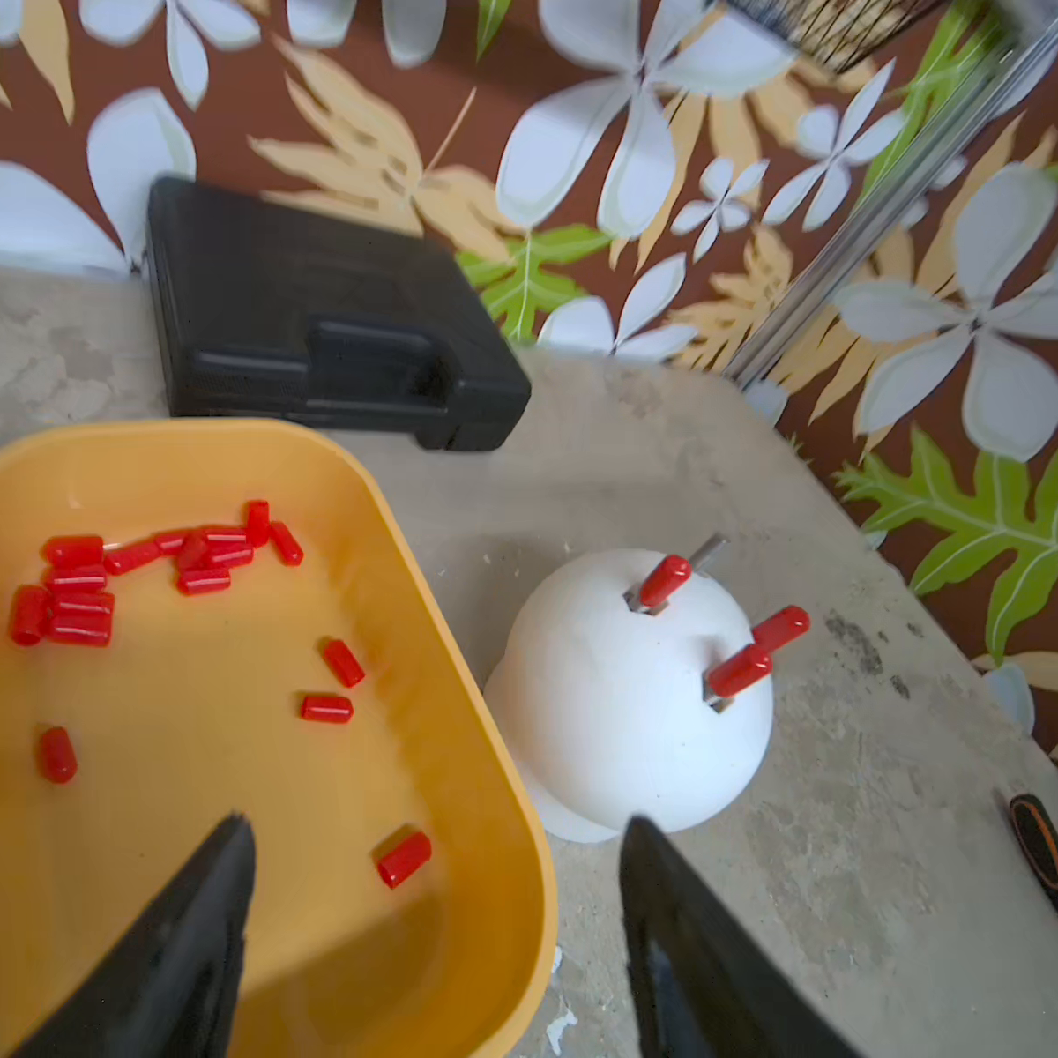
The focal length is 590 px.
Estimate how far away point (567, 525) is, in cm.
43.6
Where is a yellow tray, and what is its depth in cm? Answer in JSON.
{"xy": [375, 972], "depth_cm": 22.0}
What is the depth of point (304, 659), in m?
0.28
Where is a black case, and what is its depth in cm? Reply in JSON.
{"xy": [322, 321], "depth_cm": 35.8}
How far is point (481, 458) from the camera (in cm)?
44.5
